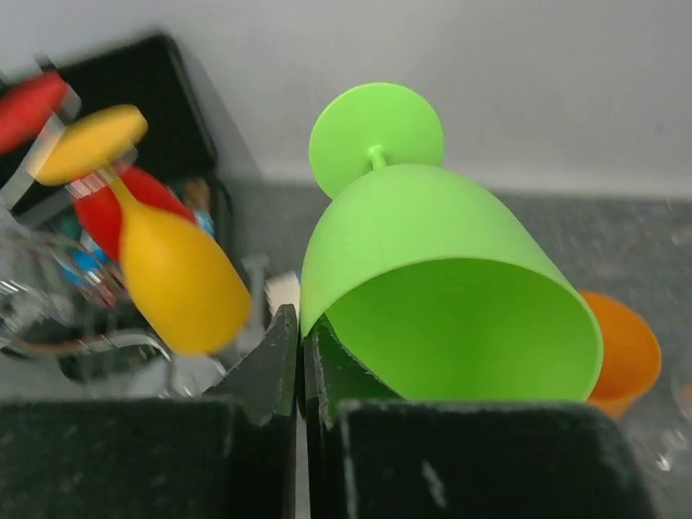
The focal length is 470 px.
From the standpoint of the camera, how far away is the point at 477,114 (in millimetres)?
598

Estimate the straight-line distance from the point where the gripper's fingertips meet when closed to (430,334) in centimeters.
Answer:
5.0

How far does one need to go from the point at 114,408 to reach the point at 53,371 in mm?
683

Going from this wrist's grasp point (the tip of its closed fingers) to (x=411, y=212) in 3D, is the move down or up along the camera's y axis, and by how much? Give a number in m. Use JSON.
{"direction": "up", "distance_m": 0.030}

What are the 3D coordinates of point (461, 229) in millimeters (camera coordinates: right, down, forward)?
(28, -7, 117)

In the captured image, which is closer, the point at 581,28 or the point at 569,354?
the point at 569,354

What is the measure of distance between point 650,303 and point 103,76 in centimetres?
71.3

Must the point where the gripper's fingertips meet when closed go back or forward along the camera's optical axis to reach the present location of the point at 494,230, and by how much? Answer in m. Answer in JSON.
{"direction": "back", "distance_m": 0.029}

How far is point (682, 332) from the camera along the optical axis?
1.608 ft

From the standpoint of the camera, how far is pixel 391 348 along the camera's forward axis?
0.557 ft

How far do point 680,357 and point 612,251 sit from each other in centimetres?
13.5

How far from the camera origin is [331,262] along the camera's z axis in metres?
0.125

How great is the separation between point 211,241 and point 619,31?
1.488 ft

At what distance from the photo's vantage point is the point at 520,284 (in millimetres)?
148

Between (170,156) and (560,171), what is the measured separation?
0.547 m

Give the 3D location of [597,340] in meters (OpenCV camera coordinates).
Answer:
(0.062, 0.020, 0.121)

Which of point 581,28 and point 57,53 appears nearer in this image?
point 581,28

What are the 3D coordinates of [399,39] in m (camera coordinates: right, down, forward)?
(0.061, -0.256, 0.549)

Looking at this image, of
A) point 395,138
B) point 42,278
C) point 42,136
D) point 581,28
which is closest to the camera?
point 395,138

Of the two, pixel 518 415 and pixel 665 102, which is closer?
pixel 518 415

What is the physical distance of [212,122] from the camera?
72.0 centimetres

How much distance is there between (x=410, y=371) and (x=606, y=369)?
24.5 cm

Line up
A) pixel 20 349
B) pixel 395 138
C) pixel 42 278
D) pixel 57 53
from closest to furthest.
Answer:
pixel 395 138, pixel 20 349, pixel 42 278, pixel 57 53

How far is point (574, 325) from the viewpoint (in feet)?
0.418

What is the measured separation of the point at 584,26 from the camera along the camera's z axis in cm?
49.1

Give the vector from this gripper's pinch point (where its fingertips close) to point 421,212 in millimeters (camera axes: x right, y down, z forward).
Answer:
(34, -30, -23)

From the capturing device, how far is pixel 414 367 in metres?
0.166
